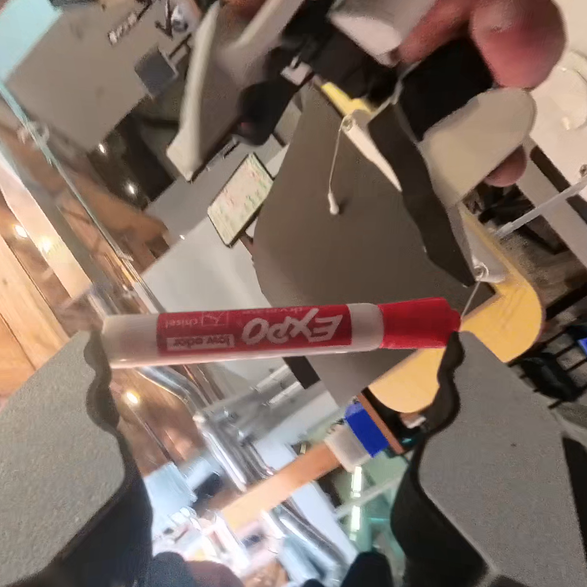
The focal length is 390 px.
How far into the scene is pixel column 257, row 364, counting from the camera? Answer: Around 477.5 cm
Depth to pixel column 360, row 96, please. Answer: Around 21.2 cm
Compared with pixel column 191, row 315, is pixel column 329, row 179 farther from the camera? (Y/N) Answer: Y
